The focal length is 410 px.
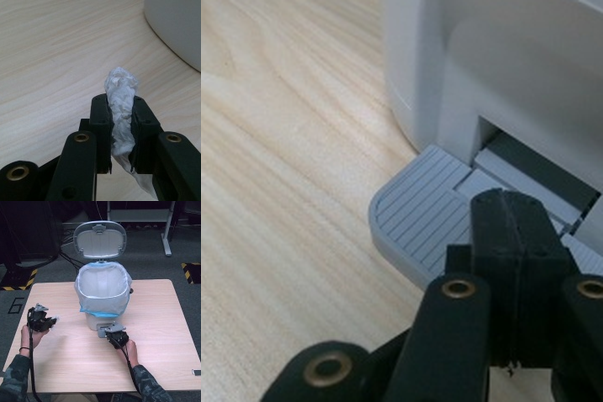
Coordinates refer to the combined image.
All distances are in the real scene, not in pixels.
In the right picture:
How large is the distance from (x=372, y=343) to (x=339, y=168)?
0.06 m

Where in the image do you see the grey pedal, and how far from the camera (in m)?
[432,214], 0.119 m

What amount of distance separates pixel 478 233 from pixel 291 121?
0.10 meters

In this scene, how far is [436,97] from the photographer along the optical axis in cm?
11.7

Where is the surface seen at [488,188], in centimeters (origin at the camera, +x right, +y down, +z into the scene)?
(2.8, -0.4, 12.7)

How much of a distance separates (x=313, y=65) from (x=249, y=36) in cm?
3.4

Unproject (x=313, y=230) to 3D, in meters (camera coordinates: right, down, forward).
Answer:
(-0.026, 0.009, 0.129)

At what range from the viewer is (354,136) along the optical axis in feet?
0.50

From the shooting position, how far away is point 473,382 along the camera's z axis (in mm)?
49

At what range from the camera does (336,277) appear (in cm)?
12.0

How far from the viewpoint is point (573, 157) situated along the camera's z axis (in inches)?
3.76

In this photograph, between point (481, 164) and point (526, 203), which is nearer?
point (526, 203)

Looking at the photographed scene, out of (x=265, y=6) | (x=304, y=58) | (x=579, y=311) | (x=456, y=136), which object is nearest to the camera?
(x=579, y=311)

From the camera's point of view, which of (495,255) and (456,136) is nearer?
(495,255)

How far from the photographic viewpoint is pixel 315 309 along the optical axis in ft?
0.38

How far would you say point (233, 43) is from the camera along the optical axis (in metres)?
0.18

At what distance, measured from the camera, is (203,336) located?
0.11m

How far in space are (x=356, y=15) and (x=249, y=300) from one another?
147 millimetres
